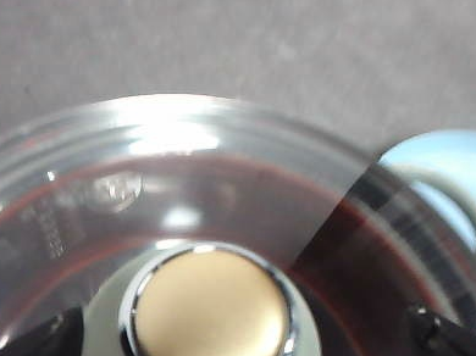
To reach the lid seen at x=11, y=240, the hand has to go left.
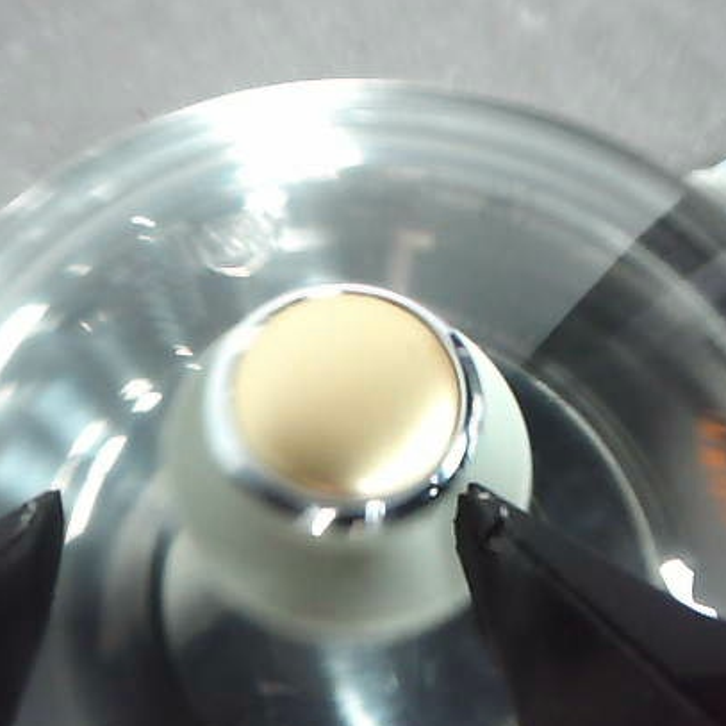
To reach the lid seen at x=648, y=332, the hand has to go right.
